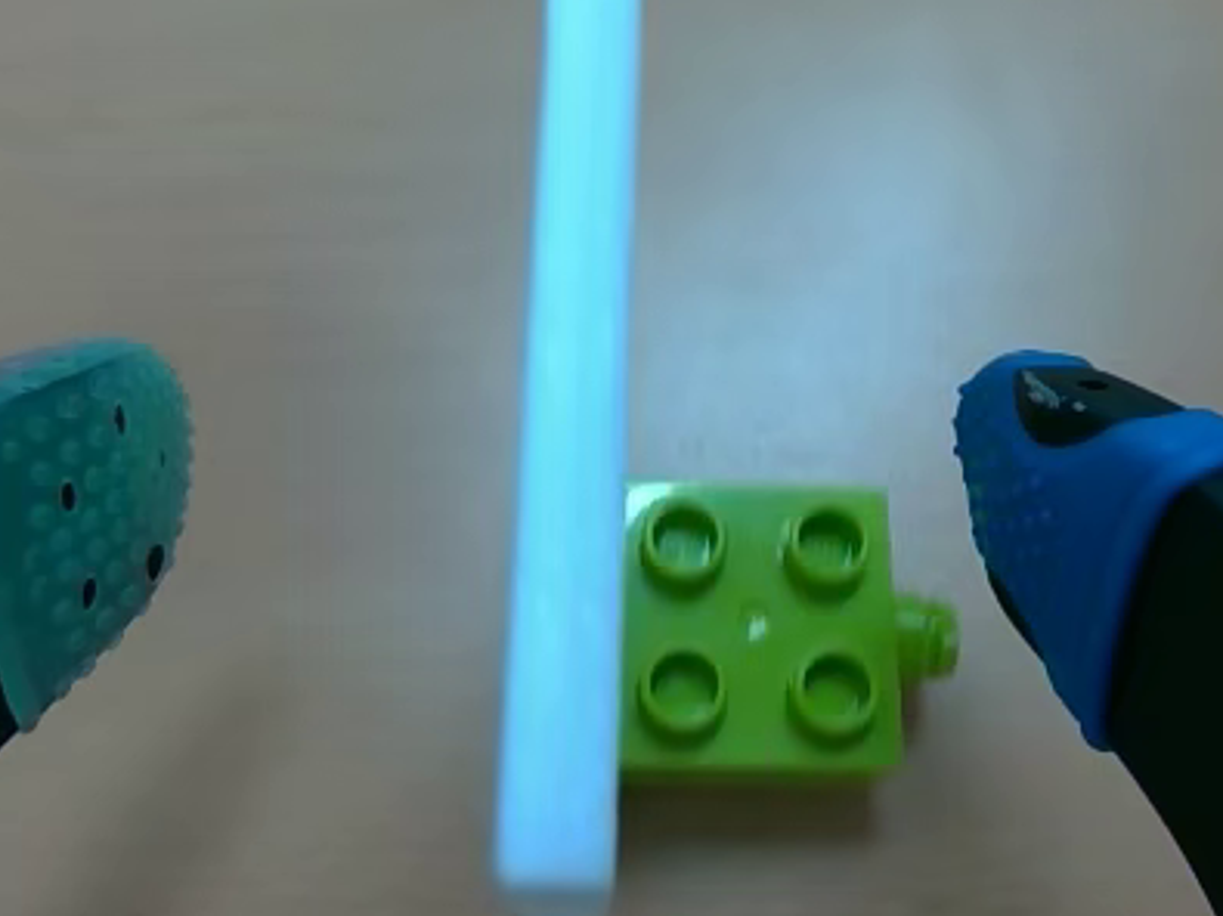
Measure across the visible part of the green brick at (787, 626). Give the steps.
Actual size ≈ 3.4 cm
Endpoints: (787, 484), (787, 778)
Size in pixels = 778 - 484 = 294 px
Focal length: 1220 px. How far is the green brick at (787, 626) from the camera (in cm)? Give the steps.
Depth = focal length * actual size / size in pixels = 1220 * 3.4 / 294 = 14.1 cm
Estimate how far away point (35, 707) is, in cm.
10.7
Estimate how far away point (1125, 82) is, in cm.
19.7
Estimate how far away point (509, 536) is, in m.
0.161
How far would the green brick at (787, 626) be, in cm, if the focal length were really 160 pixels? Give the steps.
Depth = focal length * actual size / size in pixels = 160 * 3.4 / 294 = 1.9 cm
